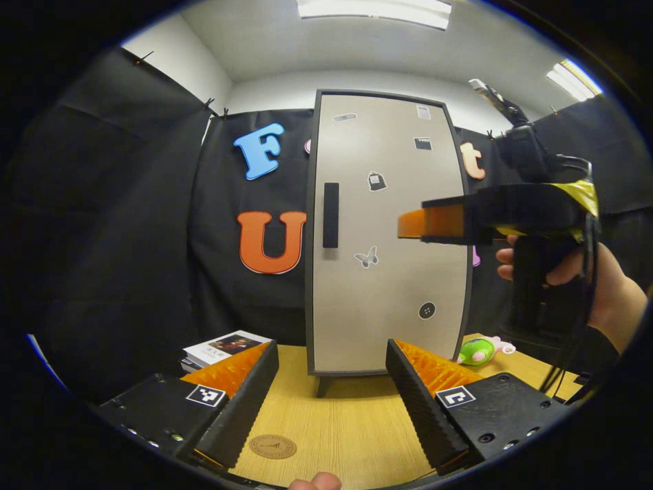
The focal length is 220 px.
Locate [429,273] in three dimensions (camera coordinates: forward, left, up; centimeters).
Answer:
(43.5, -22.1, -7.0)

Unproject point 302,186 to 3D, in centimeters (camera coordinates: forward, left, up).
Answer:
(95.7, 11.0, 29.7)

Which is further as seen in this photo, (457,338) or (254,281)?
(254,281)

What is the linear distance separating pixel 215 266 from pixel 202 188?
414 mm

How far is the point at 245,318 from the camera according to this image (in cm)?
87.7

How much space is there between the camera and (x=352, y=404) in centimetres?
42.5

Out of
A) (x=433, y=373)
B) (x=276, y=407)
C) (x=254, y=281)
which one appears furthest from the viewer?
(x=254, y=281)

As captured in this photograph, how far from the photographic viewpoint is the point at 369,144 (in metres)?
0.456

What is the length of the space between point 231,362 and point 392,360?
4.13 inches

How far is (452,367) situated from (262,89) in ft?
5.991

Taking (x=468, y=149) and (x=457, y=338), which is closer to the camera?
(x=457, y=338)

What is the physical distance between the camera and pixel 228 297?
879 mm

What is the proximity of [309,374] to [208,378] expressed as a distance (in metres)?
0.439

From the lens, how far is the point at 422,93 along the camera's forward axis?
1144 millimetres

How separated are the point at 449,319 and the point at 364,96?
69.1 cm

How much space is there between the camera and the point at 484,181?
0.937 meters

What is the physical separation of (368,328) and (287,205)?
0.695 m

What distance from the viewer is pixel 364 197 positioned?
1.472 ft

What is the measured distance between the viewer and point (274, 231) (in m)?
0.915

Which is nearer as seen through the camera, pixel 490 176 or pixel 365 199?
pixel 365 199

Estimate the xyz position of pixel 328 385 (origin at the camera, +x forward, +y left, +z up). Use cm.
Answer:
(49.7, 0.1, -44.4)

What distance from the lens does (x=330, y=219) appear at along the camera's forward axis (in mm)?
441

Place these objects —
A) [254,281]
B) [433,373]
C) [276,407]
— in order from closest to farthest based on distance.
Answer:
[433,373]
[276,407]
[254,281]
